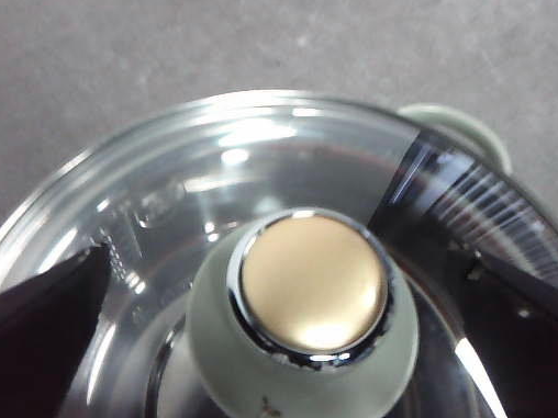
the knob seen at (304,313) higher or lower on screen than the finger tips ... lower
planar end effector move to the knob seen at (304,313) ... 0.3 inches to the right / 0.5 inches down
